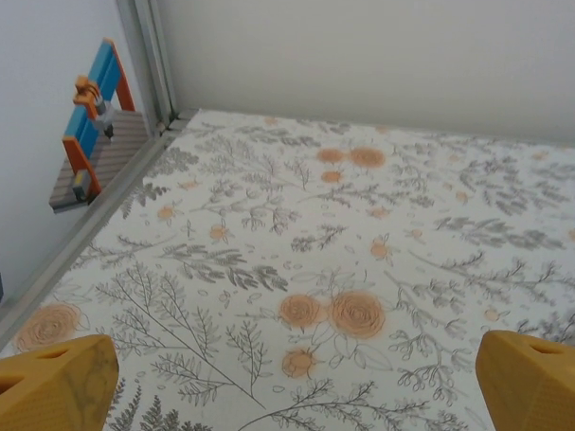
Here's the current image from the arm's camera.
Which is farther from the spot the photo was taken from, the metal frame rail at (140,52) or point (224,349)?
The farther one is the metal frame rail at (140,52).
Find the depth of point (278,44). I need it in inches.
Roughly 19.1 in.
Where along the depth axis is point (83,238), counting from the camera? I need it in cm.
The camera is 33.7 cm from point (83,238).
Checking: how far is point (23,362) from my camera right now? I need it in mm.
Point (23,362) sits about 76 mm away.
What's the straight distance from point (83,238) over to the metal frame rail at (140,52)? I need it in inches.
About 10.6 in, straight-line.
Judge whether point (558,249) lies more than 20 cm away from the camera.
Yes.
